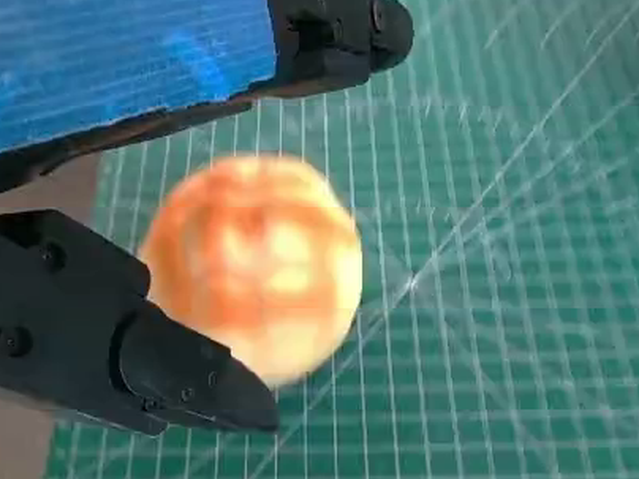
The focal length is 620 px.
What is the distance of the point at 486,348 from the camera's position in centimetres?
20.9

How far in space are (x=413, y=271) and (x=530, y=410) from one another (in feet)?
0.198

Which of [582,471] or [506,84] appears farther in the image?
[506,84]

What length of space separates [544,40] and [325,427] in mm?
196

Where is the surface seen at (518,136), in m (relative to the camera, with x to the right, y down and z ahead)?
(0.079, -0.041, 0.254)

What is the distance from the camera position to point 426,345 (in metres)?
0.209

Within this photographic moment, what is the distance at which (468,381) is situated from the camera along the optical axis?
0.203m

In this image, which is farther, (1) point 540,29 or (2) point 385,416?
(1) point 540,29

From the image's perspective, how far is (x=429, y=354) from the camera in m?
0.208

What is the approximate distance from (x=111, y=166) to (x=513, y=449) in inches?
7.25

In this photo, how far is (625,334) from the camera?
0.210 meters

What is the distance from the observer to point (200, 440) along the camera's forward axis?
19.6cm

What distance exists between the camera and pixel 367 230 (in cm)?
23.3

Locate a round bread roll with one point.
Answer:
(253, 266)

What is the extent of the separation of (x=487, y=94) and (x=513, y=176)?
0.043m

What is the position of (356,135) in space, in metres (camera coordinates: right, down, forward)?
(0.015, -0.043, 0.256)

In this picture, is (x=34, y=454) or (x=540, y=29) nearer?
(x=34, y=454)

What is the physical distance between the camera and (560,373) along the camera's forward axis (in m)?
0.204
